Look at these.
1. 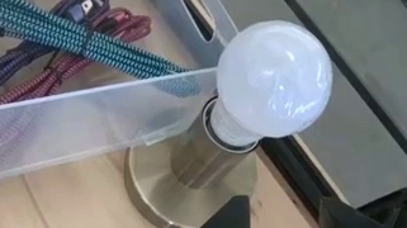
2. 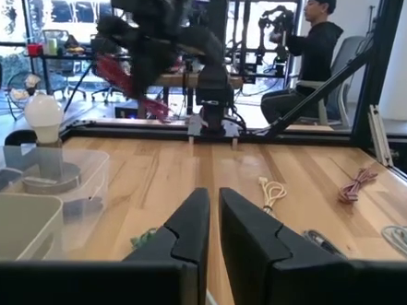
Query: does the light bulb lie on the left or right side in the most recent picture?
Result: left
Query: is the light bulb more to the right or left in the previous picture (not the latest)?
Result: right
